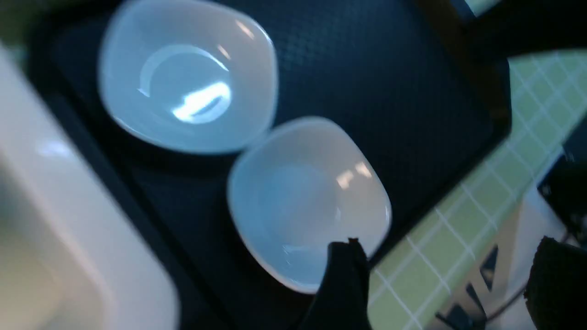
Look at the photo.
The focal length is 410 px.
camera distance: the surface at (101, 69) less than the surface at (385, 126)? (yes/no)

yes

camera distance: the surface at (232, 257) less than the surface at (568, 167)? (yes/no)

yes

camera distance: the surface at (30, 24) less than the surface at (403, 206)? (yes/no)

yes

